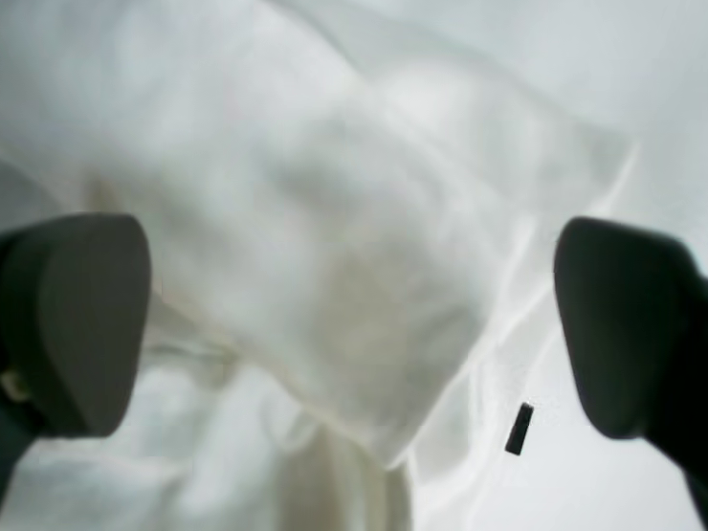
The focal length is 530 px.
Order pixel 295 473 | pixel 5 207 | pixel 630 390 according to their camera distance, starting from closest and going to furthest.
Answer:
pixel 630 390 → pixel 5 207 → pixel 295 473

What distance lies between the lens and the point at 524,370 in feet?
0.676

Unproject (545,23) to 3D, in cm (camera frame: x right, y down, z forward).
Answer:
(7.1, -8.9, 19.7)

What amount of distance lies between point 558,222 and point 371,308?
80 mm

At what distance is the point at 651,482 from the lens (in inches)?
8.53

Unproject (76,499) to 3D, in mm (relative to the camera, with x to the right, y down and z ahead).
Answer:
(-99, 83, 182)

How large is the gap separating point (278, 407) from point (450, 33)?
5.86 inches

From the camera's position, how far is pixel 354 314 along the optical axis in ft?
0.617

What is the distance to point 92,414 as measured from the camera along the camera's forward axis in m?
0.075

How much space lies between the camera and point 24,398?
0.225ft

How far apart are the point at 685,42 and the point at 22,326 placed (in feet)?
0.784

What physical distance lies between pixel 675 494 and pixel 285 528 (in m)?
0.163

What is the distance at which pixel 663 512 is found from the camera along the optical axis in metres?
0.218

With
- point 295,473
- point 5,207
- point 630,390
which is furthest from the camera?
point 295,473

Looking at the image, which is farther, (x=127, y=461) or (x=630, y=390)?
(x=127, y=461)

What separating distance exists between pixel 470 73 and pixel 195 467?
174mm

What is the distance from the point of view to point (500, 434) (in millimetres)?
206

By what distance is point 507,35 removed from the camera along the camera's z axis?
0.196 m

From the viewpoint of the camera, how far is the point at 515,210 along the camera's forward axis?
200 millimetres

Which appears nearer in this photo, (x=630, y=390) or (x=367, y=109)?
(x=630, y=390)

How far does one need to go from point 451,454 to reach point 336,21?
0.544ft

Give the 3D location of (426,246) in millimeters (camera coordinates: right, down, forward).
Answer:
(25, -7, 187)

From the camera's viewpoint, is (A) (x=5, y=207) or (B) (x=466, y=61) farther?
(B) (x=466, y=61)
